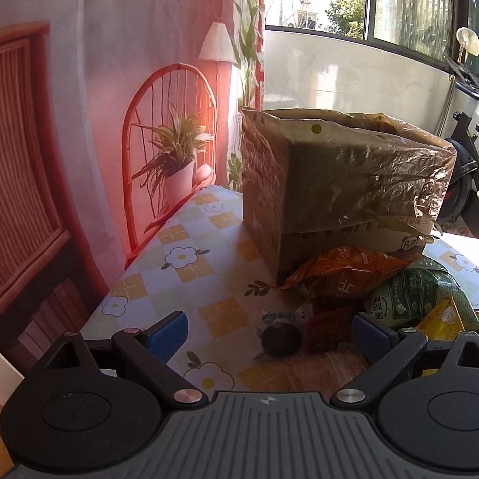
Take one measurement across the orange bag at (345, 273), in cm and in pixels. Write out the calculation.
Real size ~ 5.9 cm
Endpoints: (345, 246), (345, 297)
Size in the image = 297 - 246 = 51 px
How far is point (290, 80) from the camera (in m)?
1.17
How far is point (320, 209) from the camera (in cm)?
32.8
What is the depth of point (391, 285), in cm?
29.3
